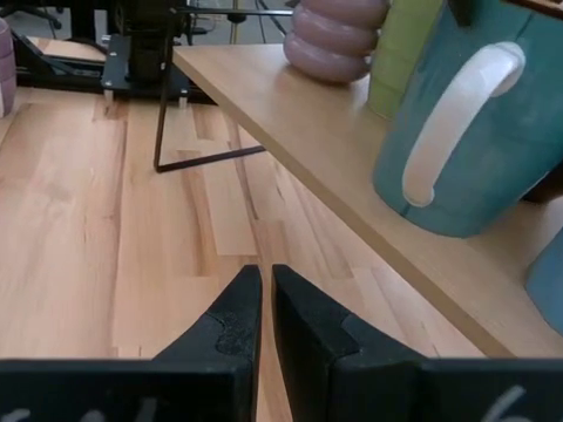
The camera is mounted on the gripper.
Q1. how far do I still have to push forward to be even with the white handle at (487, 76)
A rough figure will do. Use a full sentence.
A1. Measured along the approach axis, the fingertips are short of the white handle at (487, 76) by 6 centimeters.

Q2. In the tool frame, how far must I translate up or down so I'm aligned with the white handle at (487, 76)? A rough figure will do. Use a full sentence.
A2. In the tool frame, the vertical correction needed to align with the white handle at (487, 76) is 5 centimeters up.

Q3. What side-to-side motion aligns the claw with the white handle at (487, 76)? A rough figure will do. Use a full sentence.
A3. For the fingers to line up with the white handle at (487, 76), the hand should shift 9 centimeters right.

